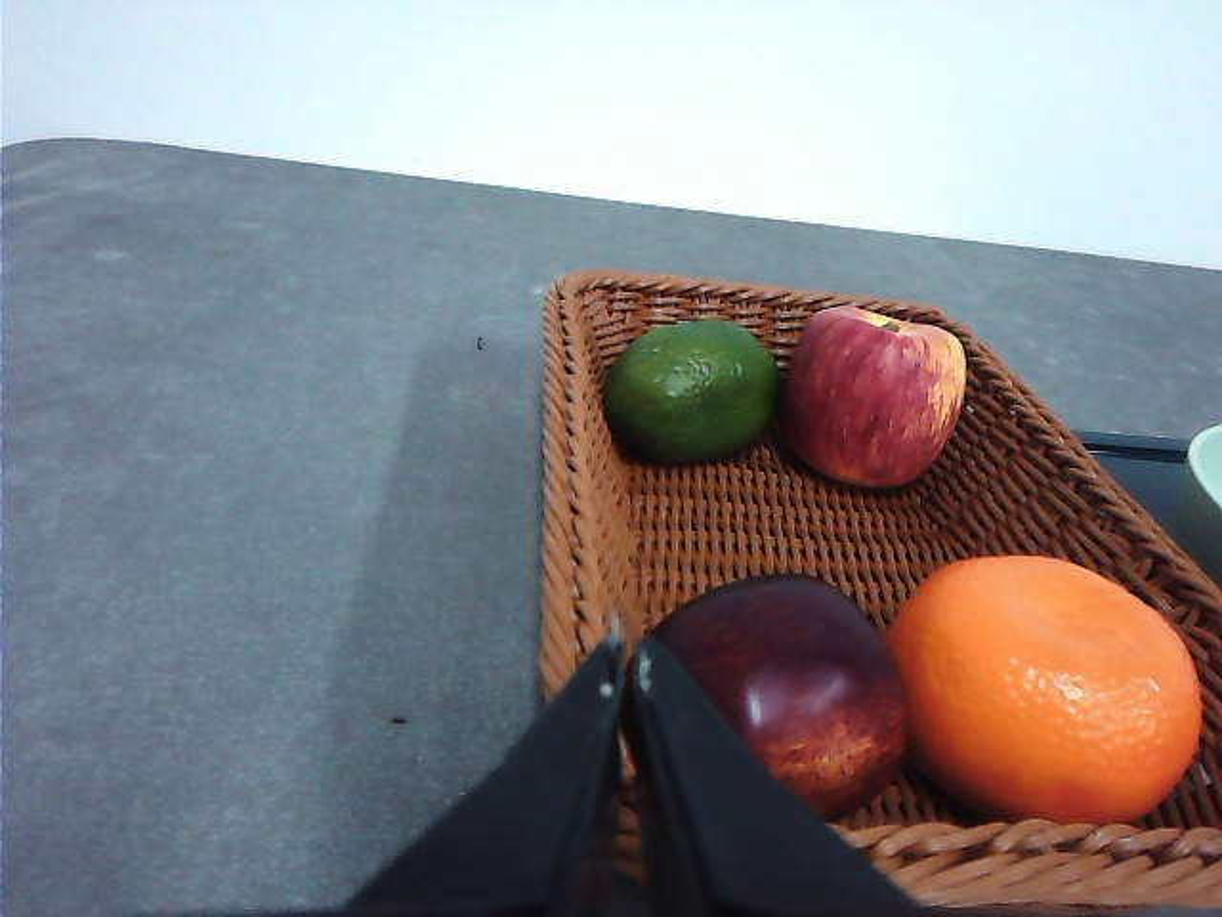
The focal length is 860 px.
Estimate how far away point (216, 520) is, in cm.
31.6
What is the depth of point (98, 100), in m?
0.644
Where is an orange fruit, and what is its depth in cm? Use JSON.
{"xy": [1041, 684], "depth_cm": 20.8}
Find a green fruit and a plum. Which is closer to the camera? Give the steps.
Green fruit: pixel (692, 390), depth ≈ 33.5 cm
Plum: pixel (793, 690), depth ≈ 19.4 cm
Depths: 19.4 < 33.5
Closer: plum
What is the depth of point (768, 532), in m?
0.337
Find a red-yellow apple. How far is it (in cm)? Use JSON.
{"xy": [875, 394], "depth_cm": 33.3}
